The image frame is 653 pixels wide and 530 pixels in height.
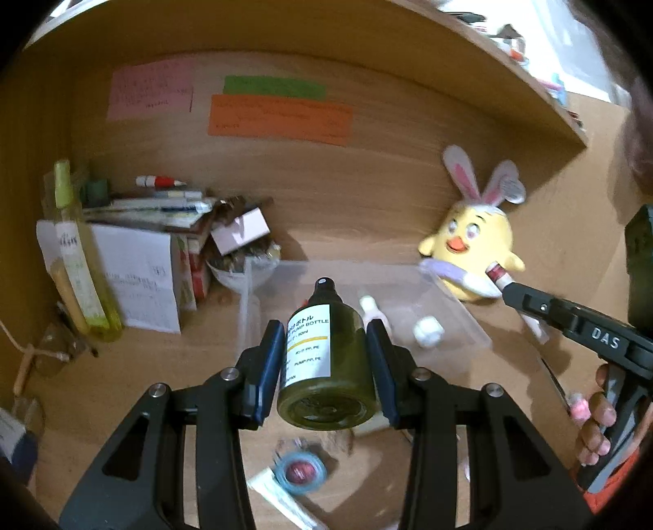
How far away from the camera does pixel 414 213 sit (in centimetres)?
44.8

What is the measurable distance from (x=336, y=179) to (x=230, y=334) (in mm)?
275

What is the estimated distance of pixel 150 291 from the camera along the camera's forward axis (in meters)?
0.231

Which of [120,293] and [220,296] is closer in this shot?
[120,293]

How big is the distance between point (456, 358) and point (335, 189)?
0.299 m

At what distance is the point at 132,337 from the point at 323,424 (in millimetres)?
282

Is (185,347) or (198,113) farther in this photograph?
(198,113)

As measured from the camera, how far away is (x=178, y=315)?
0.256 m

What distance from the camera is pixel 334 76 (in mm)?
290

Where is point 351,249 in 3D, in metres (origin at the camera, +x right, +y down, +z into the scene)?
(0.045, -0.028, 0.456)

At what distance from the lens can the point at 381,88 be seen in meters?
0.313

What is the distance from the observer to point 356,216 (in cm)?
42.5

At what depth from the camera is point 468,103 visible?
334 mm

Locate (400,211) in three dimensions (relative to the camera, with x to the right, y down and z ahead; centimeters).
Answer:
(13.5, -9.7, 43.9)

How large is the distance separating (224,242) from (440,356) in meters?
0.282

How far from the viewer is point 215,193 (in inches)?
13.40

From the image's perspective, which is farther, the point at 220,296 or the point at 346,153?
the point at 346,153

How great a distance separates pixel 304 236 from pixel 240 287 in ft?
0.481

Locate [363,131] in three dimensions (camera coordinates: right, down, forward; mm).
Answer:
(57, -207, 347)

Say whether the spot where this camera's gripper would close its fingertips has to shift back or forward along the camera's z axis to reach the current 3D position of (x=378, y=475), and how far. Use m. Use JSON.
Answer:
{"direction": "forward", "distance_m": 0.032}

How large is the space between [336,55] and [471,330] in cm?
40.0

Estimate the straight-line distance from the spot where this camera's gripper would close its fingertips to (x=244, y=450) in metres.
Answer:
0.152

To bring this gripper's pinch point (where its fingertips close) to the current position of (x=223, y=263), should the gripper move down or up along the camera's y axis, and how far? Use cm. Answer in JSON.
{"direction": "up", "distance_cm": 3.7}

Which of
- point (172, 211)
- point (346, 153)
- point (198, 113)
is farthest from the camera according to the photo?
point (346, 153)

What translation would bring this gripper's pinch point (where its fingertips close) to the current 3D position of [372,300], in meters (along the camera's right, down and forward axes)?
(0.066, 0.015, 0.219)

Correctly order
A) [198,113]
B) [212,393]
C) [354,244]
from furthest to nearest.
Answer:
[354,244], [198,113], [212,393]

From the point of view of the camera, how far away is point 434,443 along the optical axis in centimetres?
4.7
